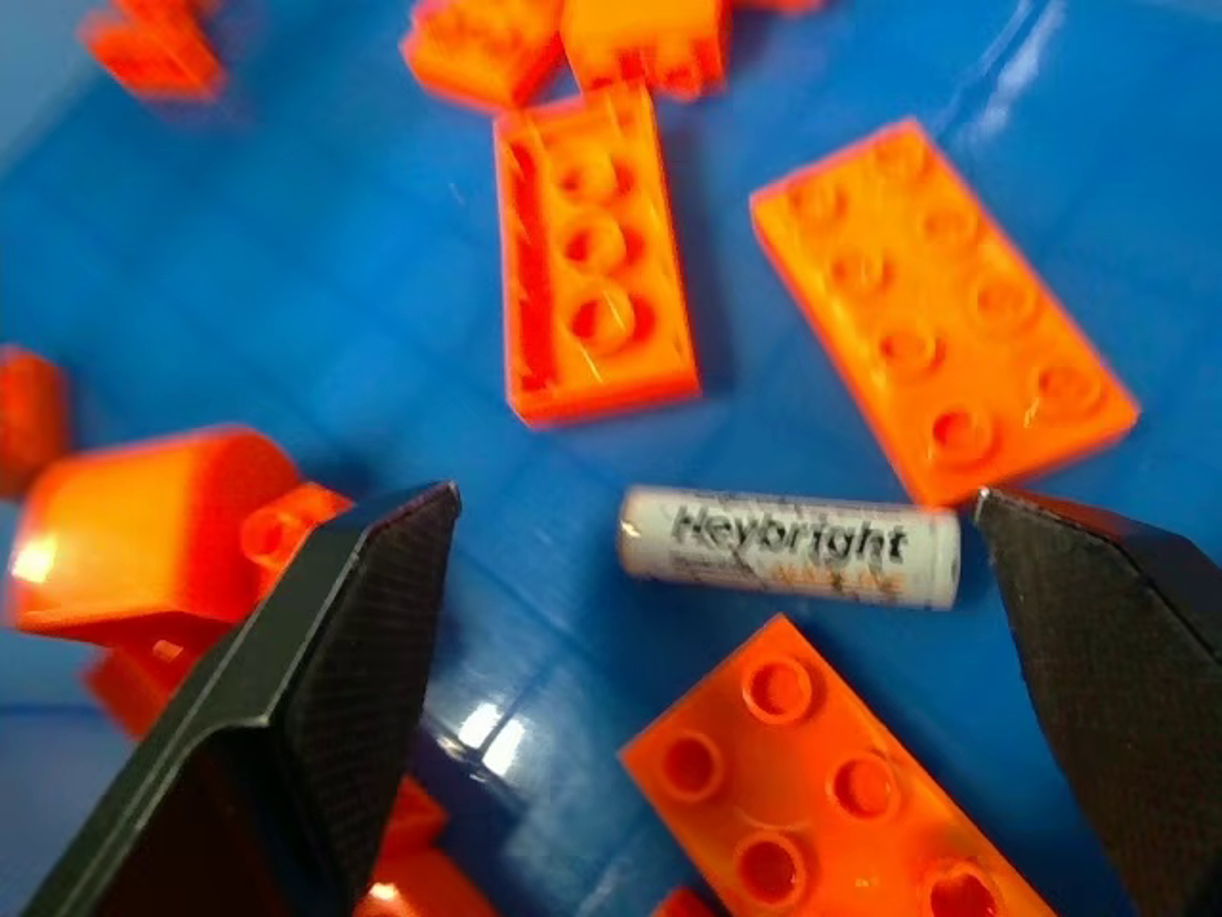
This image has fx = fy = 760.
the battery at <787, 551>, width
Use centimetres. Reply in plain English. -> Width-wise, the battery at <787, 551> comes in at 1.4 cm.
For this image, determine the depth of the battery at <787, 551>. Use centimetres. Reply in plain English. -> In camera coordinates, the battery at <787, 551> has a depth of 10.9 cm.
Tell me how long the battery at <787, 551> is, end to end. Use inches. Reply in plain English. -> In real life, the battery at <787, 551> is about 1.9 in long.
